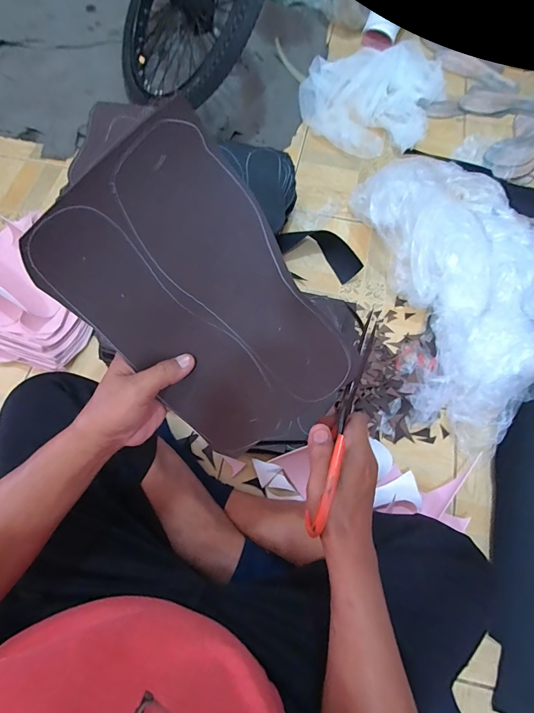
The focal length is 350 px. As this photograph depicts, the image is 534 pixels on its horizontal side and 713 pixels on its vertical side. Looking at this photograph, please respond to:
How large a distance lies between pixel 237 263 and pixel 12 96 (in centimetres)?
103.7

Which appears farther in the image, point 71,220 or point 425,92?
point 425,92

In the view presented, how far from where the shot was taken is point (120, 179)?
26.8cm

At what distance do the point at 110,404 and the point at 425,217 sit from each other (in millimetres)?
663

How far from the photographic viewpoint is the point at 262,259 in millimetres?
320

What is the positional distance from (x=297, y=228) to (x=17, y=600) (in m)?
0.759

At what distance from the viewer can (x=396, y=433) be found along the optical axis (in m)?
0.629

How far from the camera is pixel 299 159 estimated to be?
86.7 cm

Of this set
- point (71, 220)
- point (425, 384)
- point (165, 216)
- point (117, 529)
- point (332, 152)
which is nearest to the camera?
point (71, 220)

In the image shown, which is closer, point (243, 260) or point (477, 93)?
point (243, 260)

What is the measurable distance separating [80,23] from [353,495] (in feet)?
4.562

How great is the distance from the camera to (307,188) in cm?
82.6

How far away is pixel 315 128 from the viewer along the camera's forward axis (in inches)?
35.72

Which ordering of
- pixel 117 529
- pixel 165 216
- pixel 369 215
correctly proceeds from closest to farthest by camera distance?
pixel 165 216, pixel 117 529, pixel 369 215

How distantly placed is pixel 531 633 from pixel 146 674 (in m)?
0.585

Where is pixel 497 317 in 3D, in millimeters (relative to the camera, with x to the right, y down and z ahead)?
(406, -69, 621)

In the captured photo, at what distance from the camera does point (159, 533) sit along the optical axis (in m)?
0.461

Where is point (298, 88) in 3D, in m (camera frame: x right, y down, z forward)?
(0.084, -0.719, 0.948)

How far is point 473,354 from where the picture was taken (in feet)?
1.965

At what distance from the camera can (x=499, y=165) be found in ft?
2.815

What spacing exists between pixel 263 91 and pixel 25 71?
631mm

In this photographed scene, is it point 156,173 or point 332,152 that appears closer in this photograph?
point 156,173

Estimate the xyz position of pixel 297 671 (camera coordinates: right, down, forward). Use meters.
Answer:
(0.033, 0.343, 0.384)
